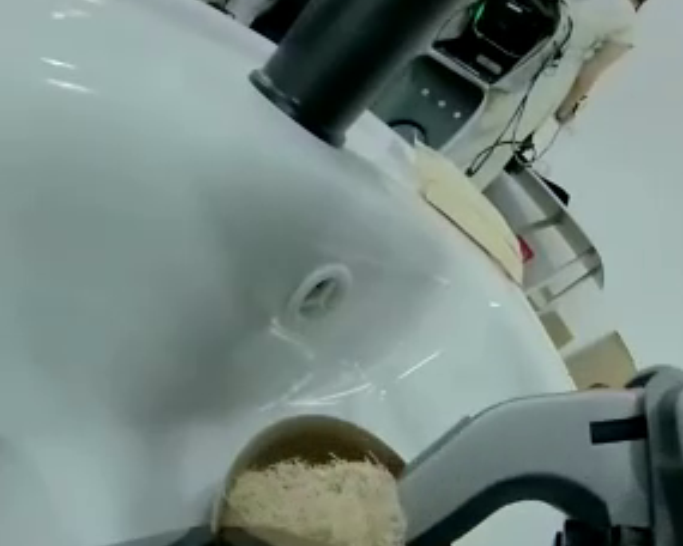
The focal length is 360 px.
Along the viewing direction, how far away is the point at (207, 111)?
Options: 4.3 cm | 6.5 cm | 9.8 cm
9.8 cm
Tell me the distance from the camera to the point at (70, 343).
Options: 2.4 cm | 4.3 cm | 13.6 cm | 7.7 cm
7.7 cm
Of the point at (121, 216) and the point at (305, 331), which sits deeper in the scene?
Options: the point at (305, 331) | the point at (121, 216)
the point at (305, 331)
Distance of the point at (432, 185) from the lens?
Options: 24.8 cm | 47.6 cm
24.8 cm
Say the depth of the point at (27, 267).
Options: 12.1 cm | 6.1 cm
6.1 cm
